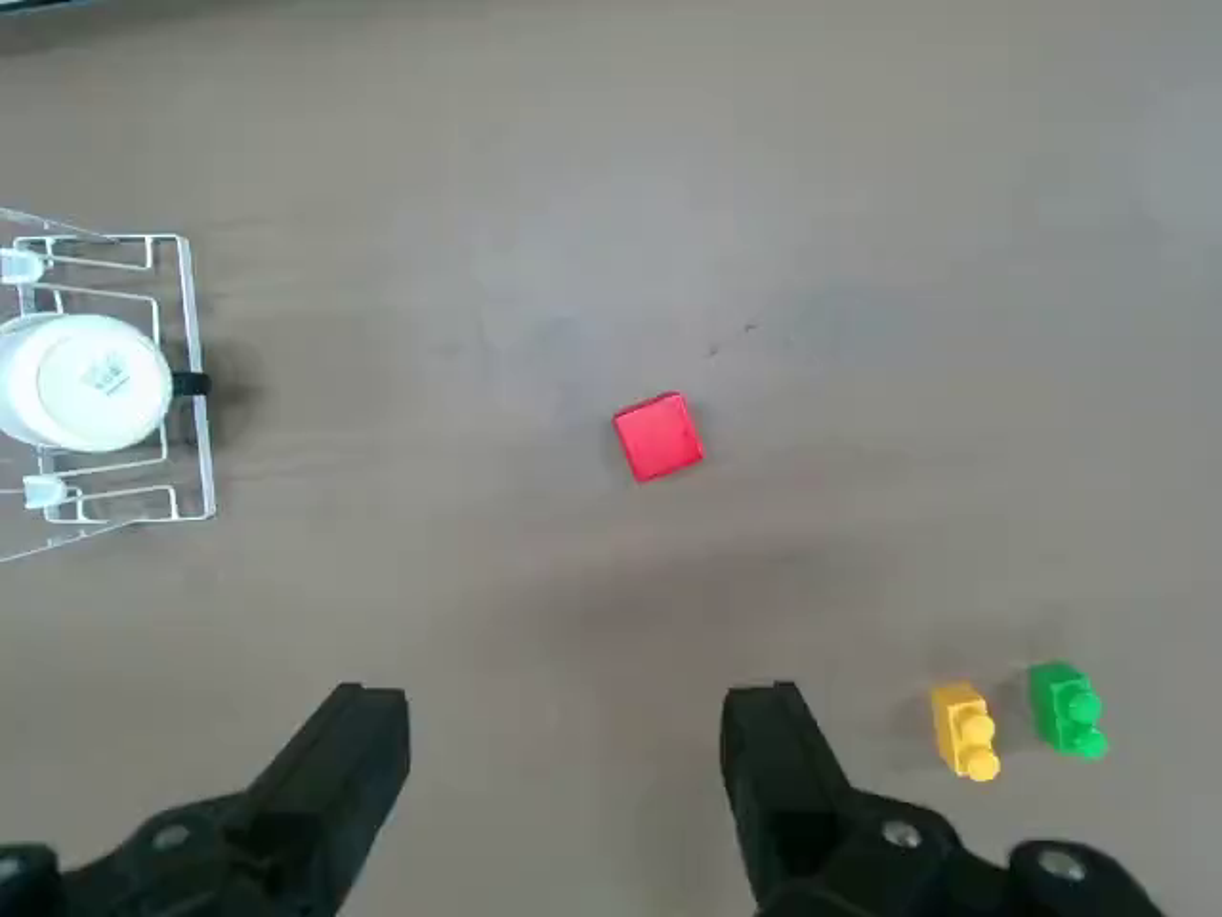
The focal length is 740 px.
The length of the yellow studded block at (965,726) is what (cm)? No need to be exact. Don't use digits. eight centimetres
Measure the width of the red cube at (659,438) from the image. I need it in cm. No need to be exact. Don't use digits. five centimetres
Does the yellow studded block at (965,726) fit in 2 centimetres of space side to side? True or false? false
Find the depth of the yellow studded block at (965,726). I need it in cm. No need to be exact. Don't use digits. fifty-nine centimetres
